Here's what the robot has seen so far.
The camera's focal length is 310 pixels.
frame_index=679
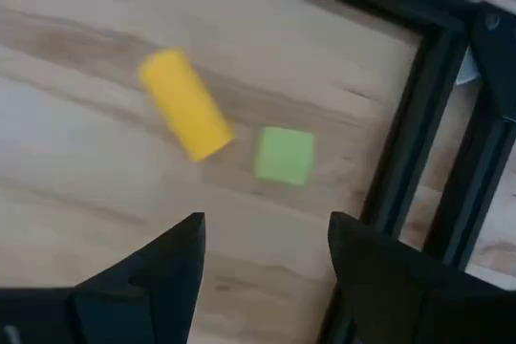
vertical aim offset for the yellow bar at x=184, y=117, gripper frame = up by 2.6 cm
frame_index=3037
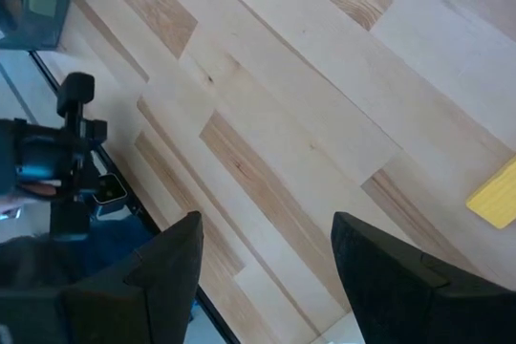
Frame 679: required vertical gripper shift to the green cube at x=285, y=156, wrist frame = up by 0.3 cm
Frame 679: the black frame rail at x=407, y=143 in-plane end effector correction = right by 9.8 cm / up by 0.5 cm
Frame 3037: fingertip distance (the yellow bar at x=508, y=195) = 17.5 cm
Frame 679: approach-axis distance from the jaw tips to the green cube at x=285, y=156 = 7.5 cm
